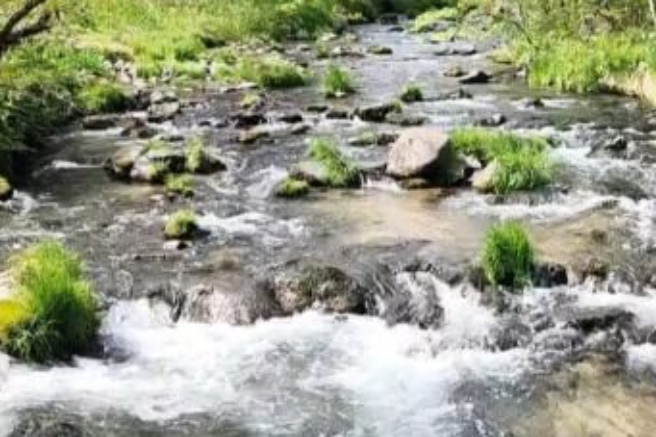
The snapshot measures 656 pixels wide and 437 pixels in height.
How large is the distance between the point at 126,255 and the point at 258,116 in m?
7.66

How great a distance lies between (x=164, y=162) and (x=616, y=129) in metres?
7.95

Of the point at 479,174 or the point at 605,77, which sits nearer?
the point at 479,174

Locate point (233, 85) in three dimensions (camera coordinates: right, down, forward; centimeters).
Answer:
(-221, -313, 2237)

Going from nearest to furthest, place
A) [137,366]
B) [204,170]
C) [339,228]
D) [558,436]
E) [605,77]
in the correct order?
[558,436] → [137,366] → [339,228] → [204,170] → [605,77]

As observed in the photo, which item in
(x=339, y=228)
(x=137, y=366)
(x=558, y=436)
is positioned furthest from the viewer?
(x=339, y=228)

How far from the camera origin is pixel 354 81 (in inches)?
896

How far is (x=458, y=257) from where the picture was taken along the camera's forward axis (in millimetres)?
10288

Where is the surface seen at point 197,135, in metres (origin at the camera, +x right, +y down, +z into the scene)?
(-2.33, -1.48, 16.98)

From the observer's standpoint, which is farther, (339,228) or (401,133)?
(401,133)

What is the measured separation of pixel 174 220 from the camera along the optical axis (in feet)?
37.7

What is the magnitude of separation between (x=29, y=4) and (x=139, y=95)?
14858 mm

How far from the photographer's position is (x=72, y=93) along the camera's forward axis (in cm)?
1823

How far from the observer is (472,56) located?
28.2 metres

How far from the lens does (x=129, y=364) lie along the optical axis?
8605mm

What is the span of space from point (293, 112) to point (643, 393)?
40.3 feet

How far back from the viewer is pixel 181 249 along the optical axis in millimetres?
11047

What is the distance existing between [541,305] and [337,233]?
3.15m

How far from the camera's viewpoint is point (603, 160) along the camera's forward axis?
14395 mm

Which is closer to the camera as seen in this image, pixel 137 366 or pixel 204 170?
pixel 137 366

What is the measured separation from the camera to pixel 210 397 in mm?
7963

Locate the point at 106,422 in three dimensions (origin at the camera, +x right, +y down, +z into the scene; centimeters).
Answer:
(-176, 164, 748)

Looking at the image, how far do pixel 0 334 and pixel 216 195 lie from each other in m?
5.34
